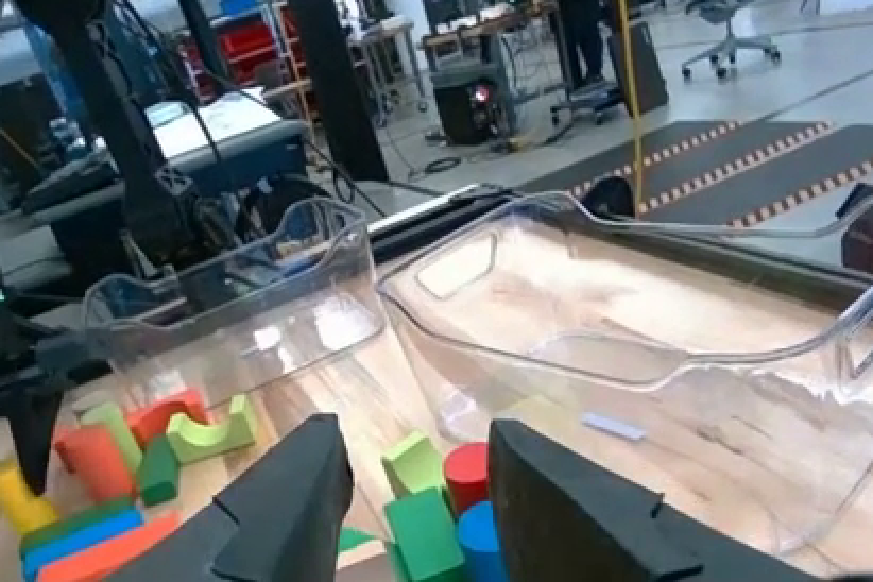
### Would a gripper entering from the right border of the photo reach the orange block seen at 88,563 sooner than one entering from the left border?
No

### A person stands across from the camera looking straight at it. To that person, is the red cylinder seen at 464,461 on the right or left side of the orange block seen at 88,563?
Left

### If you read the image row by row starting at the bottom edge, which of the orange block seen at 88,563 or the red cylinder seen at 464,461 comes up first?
The orange block

